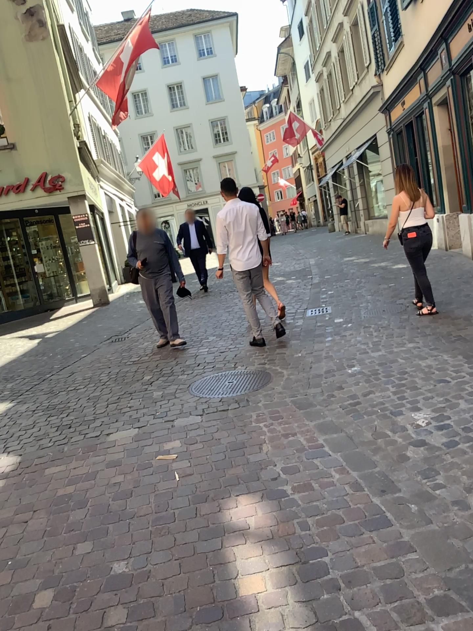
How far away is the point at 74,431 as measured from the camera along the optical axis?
3920 millimetres

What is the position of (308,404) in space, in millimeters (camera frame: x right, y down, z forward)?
(499, 641, 3740)

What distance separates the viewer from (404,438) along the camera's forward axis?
2949 mm

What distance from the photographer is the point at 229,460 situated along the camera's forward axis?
3.01m

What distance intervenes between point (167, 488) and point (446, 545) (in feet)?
4.61

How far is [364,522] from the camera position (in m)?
2.25

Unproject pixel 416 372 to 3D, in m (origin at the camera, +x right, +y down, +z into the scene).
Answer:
(1.32, 0.43, 3.90)

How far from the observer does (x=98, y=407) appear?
173 inches

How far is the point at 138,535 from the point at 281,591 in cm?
80

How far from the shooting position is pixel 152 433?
3.60m

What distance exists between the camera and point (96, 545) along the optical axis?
239cm

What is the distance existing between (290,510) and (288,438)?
2.64 feet

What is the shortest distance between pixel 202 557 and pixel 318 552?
47 centimetres

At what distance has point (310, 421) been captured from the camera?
3.43 metres

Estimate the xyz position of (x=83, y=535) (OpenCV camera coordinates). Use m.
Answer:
(-0.72, 1.04, 2.49)

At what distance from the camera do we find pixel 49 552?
239cm
